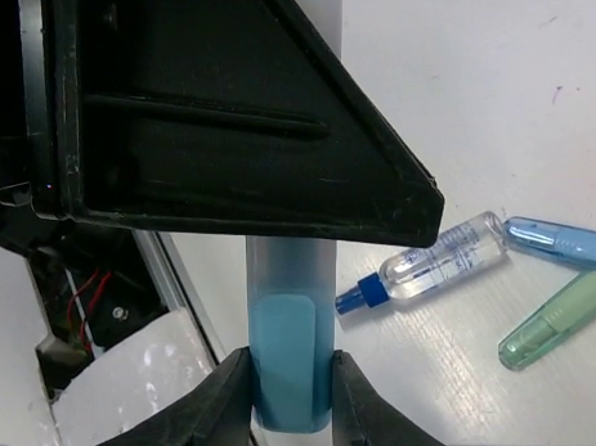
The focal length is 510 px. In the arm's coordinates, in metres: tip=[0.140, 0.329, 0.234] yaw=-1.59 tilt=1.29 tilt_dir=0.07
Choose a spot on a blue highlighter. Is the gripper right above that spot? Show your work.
Blue highlighter: at (290, 342)
Going straight down, the gripper lands at: (291, 363)
Error right in the image ~ 0.006 m
Error up in the image ~ 0.001 m
Image right, in the arm's axes = (cos(yaw), sin(yaw)) = (cos(-1.59), sin(-1.59)) = (-0.019, -1.000)
Image up, in the arm's axes = (-sin(yaw), cos(yaw)) = (1.000, -0.019)
Move = error right * image right + error up * image up = 0.006 * (-0.019, -1.000) + 0.001 * (1.000, -0.019) = (0.001, -0.006) m
Goal = tip + move = (0.140, 0.329) + (0.001, -0.006) = (0.141, 0.323) m
Distance to move = sqrt(0.001**2 + (-0.006)**2) = 0.006 m
Lined up (within 0.02 m)? 0.006 < 0.02, so yes
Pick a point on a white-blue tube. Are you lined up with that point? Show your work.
White-blue tube: at (421, 270)
Going straight down, the gripper lands at: (291, 363)
Error right in the image ~ 0.026 m
Error up in the image ~ 0.117 m
Image right, in the arm's axes = (cos(yaw), sin(yaw)) = (cos(-1.59), sin(-1.59)) = (-0.019, -1.000)
Image up, in the arm's axes = (-sin(yaw), cos(yaw)) = (1.000, -0.019)
Move = error right * image right + error up * image up = 0.026 * (-0.019, -1.000) + 0.117 * (1.000, -0.019) = (0.117, -0.028) m
Goal = tip + move = (0.140, 0.329) + (0.117, -0.028) = (0.257, 0.301) m
Distance to move = sqrt(0.117**2 + (-0.028)**2) = 0.120 m
Lined up (within 0.02 m)? 0.120 >= 0.02, so no
